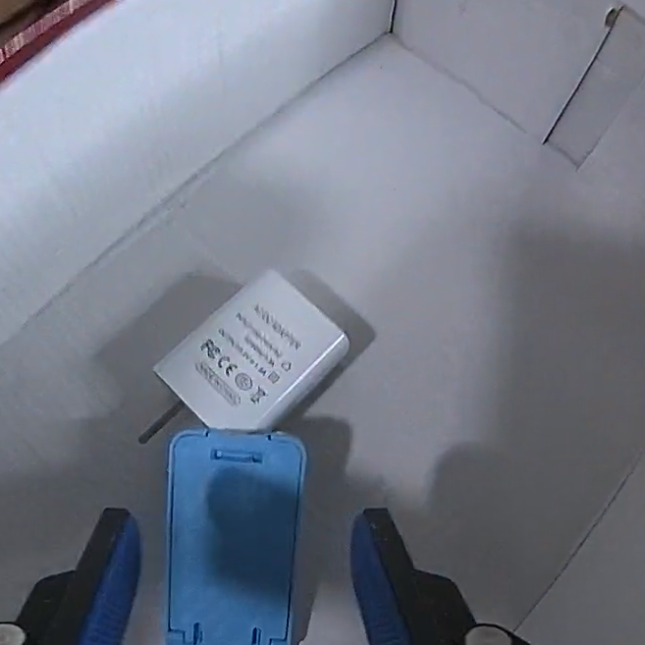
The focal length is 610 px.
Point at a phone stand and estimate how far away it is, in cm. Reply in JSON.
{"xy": [235, 560], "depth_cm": 15.4}
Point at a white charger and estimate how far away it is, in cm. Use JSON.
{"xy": [253, 363], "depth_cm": 16.5}
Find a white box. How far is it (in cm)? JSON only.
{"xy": [535, 236], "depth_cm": 19.7}
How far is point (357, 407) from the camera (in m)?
0.183
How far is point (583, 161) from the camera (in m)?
0.199
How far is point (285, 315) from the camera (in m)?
0.169
